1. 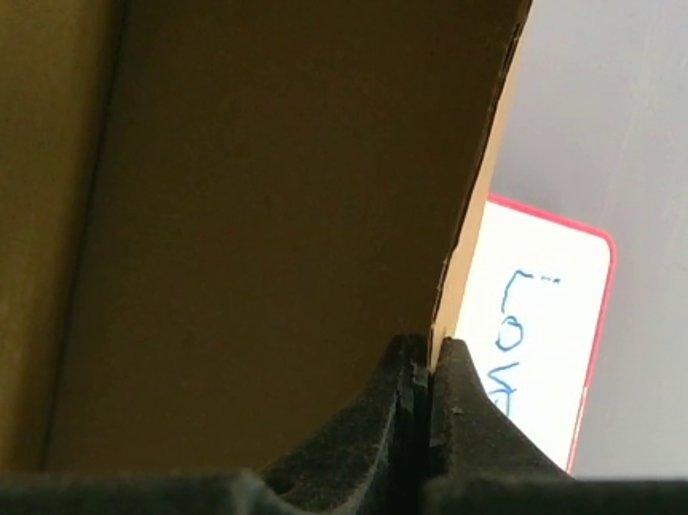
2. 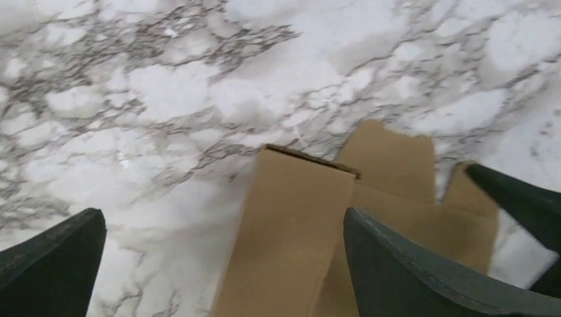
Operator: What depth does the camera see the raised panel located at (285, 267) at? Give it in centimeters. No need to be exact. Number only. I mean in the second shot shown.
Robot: 22
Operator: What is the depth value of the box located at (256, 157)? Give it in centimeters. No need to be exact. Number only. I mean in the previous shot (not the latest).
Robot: 16
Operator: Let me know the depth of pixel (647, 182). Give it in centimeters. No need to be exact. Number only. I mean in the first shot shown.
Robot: 57
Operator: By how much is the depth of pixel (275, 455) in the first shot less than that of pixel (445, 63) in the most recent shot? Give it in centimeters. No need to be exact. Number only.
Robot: 16
